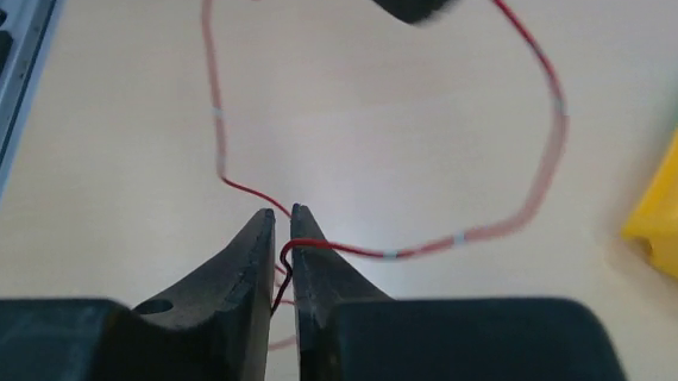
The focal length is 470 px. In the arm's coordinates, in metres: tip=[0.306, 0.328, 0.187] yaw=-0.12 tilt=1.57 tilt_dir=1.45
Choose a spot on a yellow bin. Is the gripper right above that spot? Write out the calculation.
Yellow bin: pixel (652, 224)
Where the gripper would land: (303, 367)
Error right in the picture: about 0.204 m
Error up in the picture: about 0.060 m
Picture right, in the arm's axes = (cos(yaw), sin(yaw)) = (cos(-0.12), sin(-0.12)) = (0.993, -0.120)
Picture up, in the arm's axes = (-sin(yaw), cos(yaw)) = (0.120, 0.993)
Move = error right * picture right + error up * picture up = 0.204 * (0.993, -0.120) + 0.060 * (0.120, 0.993) = (0.210, 0.035) m
Goal = tip + move = (0.306, 0.328) + (0.210, 0.035) = (0.516, 0.363) m
Distance to move = sqrt(0.210^2 + 0.035^2) = 0.213 m
Lined up (within 0.02 m)? 0.213 >= 0.02, so no
